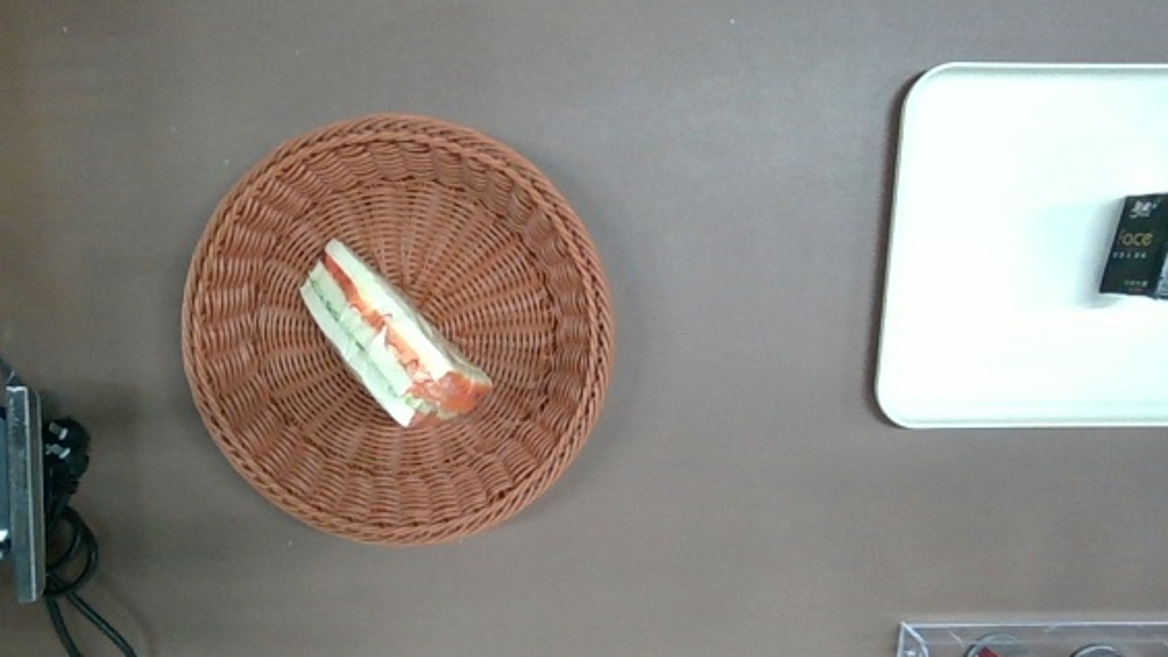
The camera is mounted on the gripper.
**Question:** Ignore everything else; how wide is the round reddish-brown basket?
**Answer:** 29.5 centimeters

**Question:** what is distance of the sandwich to the camera
**Answer:** 51.7 centimeters

**Question:** Find the depth of the small black packet.
**Answer:** 58.3 centimeters

**Question:** How far away from the viewer does the round reddish-brown basket sit?
**Answer:** 58.0 centimeters

